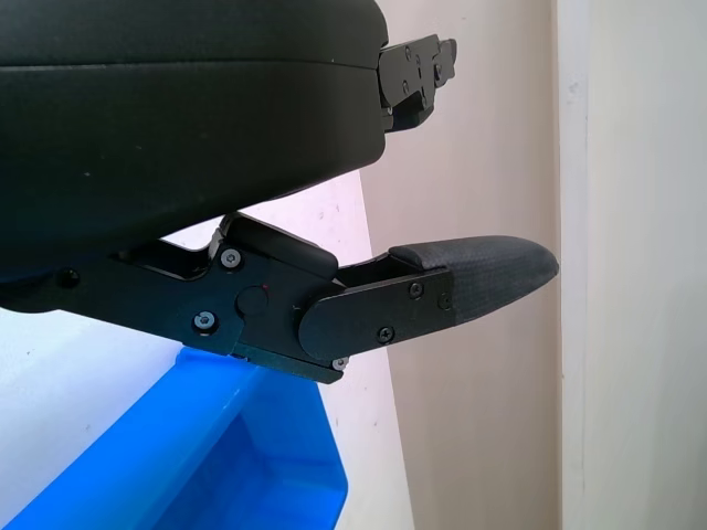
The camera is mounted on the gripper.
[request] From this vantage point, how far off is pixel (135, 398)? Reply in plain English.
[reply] The z-distance from the camera to pixel (135, 398) is 243 millimeters.
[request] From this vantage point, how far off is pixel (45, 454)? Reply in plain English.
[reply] The z-distance from the camera to pixel (45, 454) is 196 millimeters.
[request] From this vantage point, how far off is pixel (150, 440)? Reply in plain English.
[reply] The z-distance from the camera to pixel (150, 440) is 208 millimeters.
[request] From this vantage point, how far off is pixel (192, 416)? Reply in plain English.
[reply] The z-distance from the camera to pixel (192, 416) is 218 millimeters.
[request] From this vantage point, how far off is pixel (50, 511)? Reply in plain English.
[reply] The z-distance from the camera to pixel (50, 511) is 182 millimeters.
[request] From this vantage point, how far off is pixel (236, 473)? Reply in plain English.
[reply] The z-distance from the camera to pixel (236, 473) is 314 millimeters.
